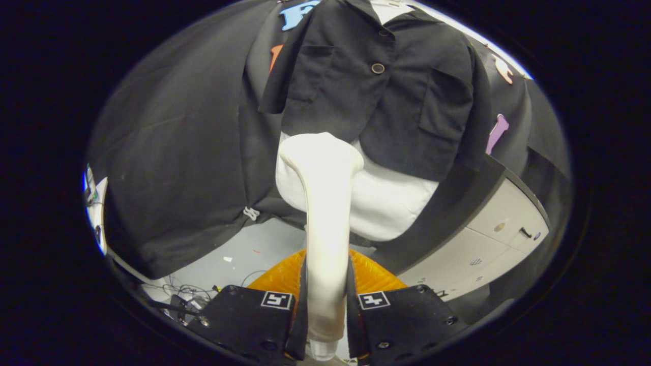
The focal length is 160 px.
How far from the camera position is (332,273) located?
10.2 cm

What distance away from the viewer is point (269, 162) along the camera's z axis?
3.384 feet

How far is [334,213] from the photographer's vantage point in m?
0.13

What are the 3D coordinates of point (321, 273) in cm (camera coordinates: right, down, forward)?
(-0.6, 7.3, 10.1)

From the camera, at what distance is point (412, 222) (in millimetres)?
301

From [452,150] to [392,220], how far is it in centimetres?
19.3

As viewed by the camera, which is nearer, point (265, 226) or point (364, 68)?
point (364, 68)

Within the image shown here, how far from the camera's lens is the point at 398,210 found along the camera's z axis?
0.939 feet

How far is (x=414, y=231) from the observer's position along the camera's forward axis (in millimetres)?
447

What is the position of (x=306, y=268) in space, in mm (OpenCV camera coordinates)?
(-18, 72, 108)

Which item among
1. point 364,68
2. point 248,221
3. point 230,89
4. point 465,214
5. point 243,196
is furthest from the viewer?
point 248,221

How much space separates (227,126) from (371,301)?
0.91 metres

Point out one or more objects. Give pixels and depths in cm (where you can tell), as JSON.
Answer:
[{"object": "button", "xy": [378, 68], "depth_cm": 19.9}, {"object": "white garment steamer", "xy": [325, 223], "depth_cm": 12.4}, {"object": "white cabinet", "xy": [503, 229]}, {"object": "white undergarment", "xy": [391, 203], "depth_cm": 28.4}, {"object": "black jacket", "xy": [381, 96], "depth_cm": 22.5}]

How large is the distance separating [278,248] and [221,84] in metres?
1.26

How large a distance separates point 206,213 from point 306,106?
1073 mm

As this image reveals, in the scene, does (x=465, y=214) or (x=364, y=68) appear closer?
(x=364, y=68)

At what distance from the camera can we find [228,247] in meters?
0.99

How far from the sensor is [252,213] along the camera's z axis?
1.22m
